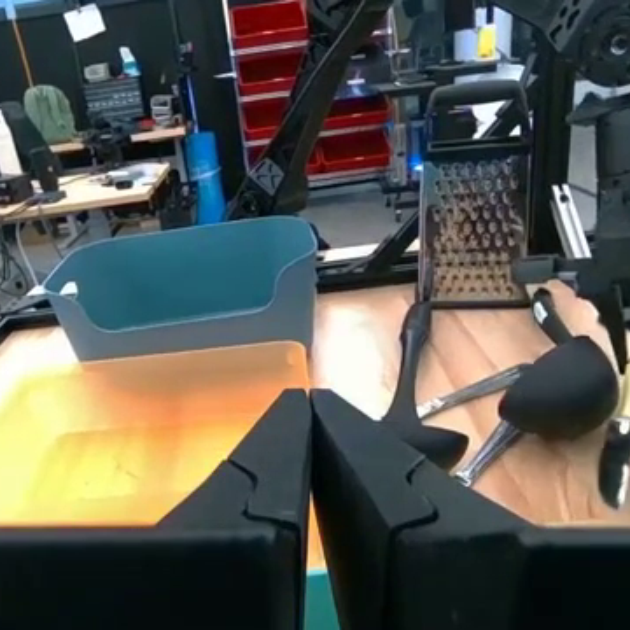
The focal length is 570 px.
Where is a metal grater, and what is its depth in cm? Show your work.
Pixel: (473, 217)
Opposite edges: (474, 140), (474, 307)
Apparent size = 307 − 140 = 167 px
True size ≈ 19.2 cm
Depth = focal length × true size / apparent size = 570 × 19.2 / 167 = 65.5 cm
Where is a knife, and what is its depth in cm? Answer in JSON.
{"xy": [613, 473], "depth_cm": 37.9}
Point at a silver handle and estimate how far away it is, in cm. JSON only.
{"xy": [504, 436], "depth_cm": 44.7}
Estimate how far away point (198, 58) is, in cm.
445.5
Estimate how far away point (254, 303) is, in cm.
70.8
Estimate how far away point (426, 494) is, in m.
0.07
